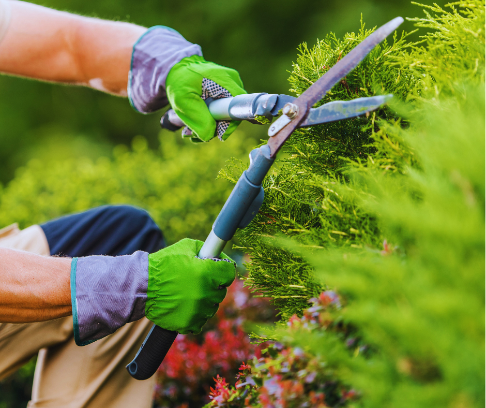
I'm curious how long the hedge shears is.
roughly 51.4 cm

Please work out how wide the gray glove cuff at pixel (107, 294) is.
roughly 10.6 cm

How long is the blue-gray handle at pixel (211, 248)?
roughly 32.1 cm

